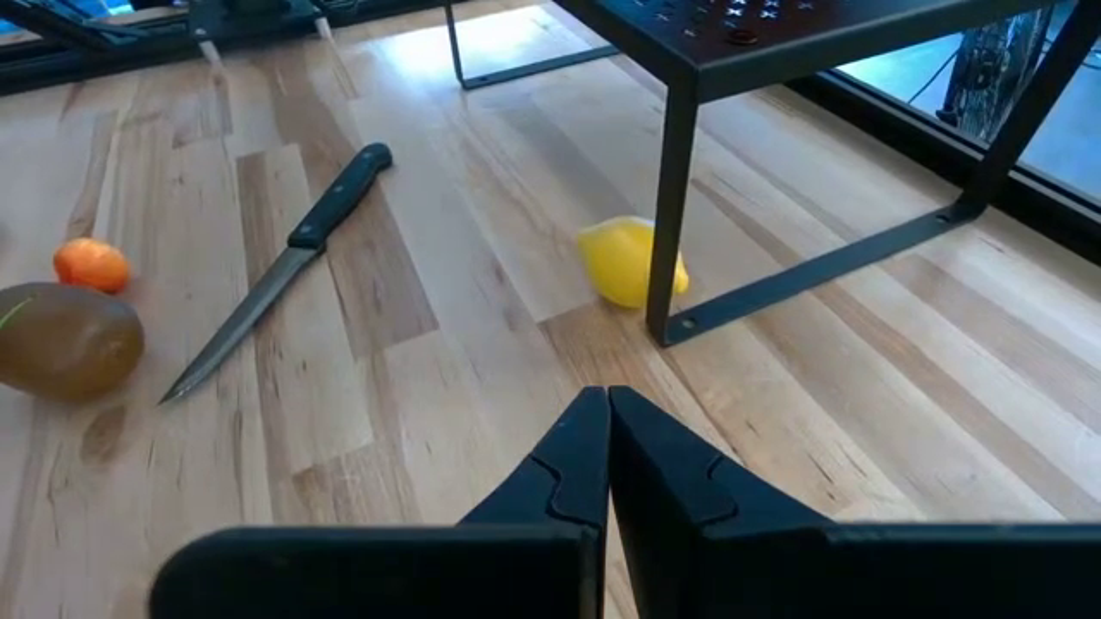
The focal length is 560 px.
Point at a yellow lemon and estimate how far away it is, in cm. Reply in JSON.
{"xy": [616, 241], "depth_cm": 26.7}
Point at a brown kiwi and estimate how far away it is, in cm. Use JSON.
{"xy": [71, 329], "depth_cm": 23.9}
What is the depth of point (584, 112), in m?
0.426
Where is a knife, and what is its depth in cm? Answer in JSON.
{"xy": [346, 191], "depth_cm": 34.8}
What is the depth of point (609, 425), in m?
0.086
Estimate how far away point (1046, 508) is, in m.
0.206
